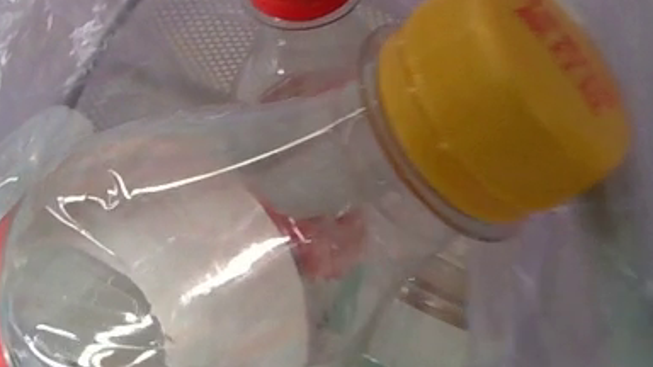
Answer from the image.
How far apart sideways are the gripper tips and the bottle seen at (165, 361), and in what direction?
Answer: It's 28 millimetres to the left.
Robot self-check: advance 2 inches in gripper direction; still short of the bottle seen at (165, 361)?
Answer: no
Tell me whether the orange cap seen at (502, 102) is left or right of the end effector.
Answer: I'd say right.
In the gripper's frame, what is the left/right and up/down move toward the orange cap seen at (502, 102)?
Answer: It's 28 millimetres to the right and 27 millimetres up in the gripper's frame.
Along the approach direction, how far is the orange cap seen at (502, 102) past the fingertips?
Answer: About 20 millimetres, forward only.
